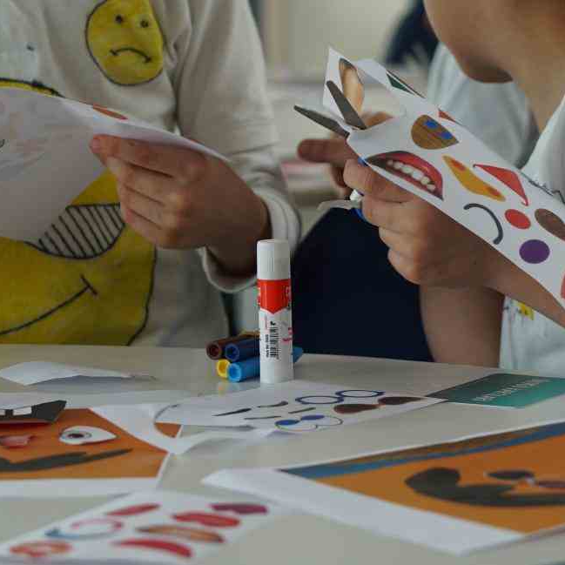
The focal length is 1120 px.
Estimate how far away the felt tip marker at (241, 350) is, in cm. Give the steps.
Edge pixels: (223, 356), (259, 345)
Physical size across the view ≈ 3.2 cm
Size in the image = sqrt((259 - 223)^2 + (356 - 345)^2) = 38 px
Depth = focal length * physical size / size in the image = 1120 * 3.2 / 38 = 94.3 cm
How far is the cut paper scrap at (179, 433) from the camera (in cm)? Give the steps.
Edge pixels: (92, 409), (272, 434)
Physical size across the view ≈ 12.7 cm
Size in the image = sqrt((272 - 92)^2 + (434 - 409)^2) = 182 px
Depth = focal length * physical size / size in the image = 1120 * 12.7 / 182 = 78.2 cm
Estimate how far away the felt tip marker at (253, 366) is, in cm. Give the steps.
Edge pixels: (224, 374), (302, 355)
Physical size across the view ≈ 6.8 cm
Size in the image = sqrt((302 - 224)^2 + (374 - 355)^2) = 80 px
Depth = focal length * physical size / size in the image = 1120 * 6.8 / 80 = 95.2 cm
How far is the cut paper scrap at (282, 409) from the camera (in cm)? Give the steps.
Edge pixels: (173, 404), (435, 402)
Physical size across the view ≈ 19.8 cm
Size in the image = sqrt((435 - 173)^2 + (404 - 402)^2) = 262 px
Depth = focal length * physical size / size in the image = 1120 * 19.8 / 262 = 84.6 cm
